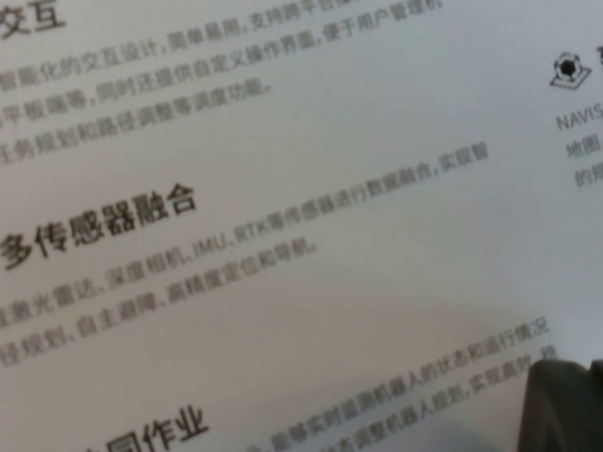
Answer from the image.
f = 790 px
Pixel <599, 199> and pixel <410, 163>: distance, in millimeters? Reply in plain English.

My estimate is 34mm.

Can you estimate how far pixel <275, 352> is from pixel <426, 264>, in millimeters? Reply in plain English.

I get 28mm.

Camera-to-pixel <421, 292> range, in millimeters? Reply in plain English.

124mm.

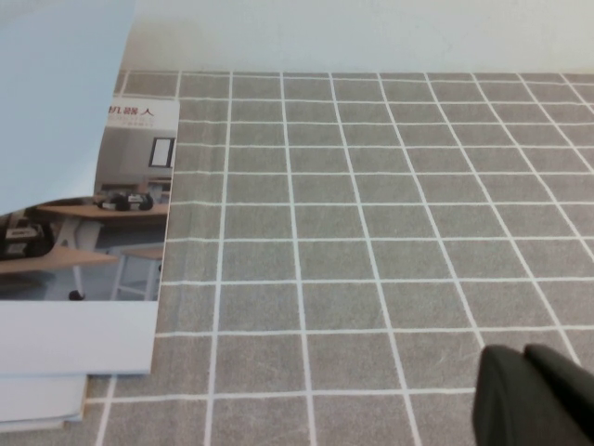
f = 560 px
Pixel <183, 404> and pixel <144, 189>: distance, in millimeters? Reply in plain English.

My estimate is 167mm.

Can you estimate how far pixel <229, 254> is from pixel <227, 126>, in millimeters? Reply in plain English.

I get 150mm.

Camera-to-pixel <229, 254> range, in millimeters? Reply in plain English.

343mm.

